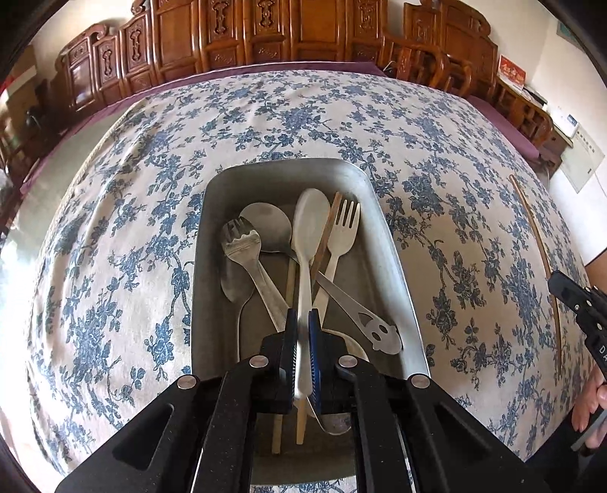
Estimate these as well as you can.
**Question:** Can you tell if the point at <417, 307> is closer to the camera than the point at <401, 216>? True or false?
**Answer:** true

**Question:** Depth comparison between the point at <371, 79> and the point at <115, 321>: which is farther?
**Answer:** the point at <371, 79>

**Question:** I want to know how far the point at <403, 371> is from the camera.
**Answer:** 127 millimeters

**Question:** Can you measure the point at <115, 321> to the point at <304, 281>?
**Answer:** 177 millimeters

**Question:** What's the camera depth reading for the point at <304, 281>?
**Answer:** 141 millimeters

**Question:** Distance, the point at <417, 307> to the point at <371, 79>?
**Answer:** 554 millimeters

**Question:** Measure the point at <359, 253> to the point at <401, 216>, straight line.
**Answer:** 67 millimeters

